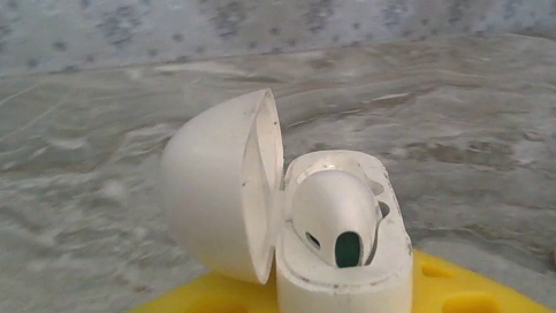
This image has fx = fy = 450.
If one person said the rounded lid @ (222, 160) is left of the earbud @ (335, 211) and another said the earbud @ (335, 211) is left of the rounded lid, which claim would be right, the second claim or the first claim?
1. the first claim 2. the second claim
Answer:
1
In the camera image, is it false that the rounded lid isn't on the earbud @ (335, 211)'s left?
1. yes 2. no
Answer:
1
